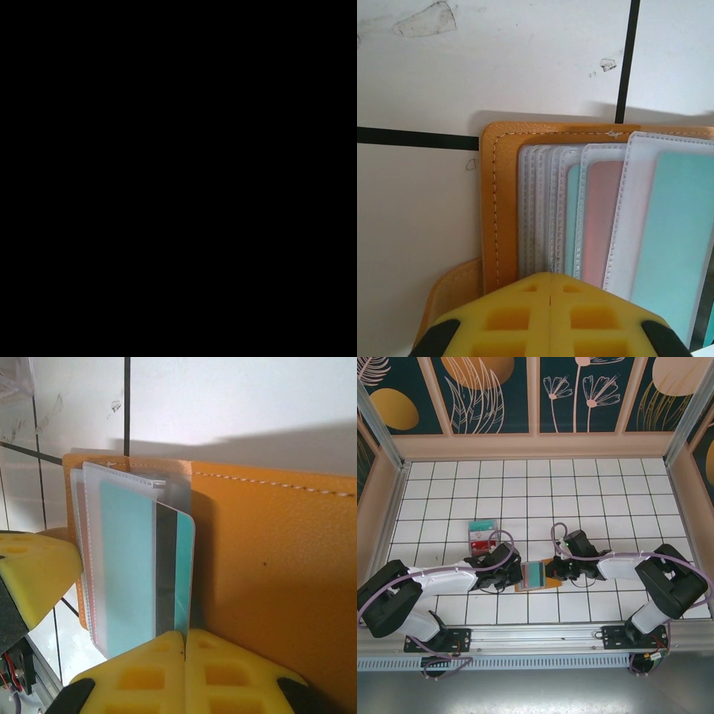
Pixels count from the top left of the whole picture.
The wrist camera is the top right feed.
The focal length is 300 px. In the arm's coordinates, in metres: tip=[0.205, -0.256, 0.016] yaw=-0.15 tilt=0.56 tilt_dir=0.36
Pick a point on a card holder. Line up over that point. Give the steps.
Card holder: pixel (492, 208)
Going straight down, the gripper lands at: (537, 274)
Gap right in the image ~ -0.016 m
Gap up in the image ~ 0.027 m
Image right, in the arm's axes = (cos(yaw), sin(yaw)) = (cos(-0.15), sin(-0.15)) = (0.989, -0.149)
Image up, in the arm's axes = (-sin(yaw), cos(yaw)) = (0.149, 0.989)
Move = gap right * image right + gap up * image up = -0.016 * (0.989, -0.149) + 0.027 * (0.149, 0.989) = (-0.012, 0.029) m
New position = tip + move = (0.205, -0.256) + (-0.012, 0.029) = (0.193, -0.227) m
Length of the move = sqrt((-0.012)**2 + 0.029**2) = 0.031 m
Lined up before moving (within 0.02 m)? 0.031 >= 0.02, so no
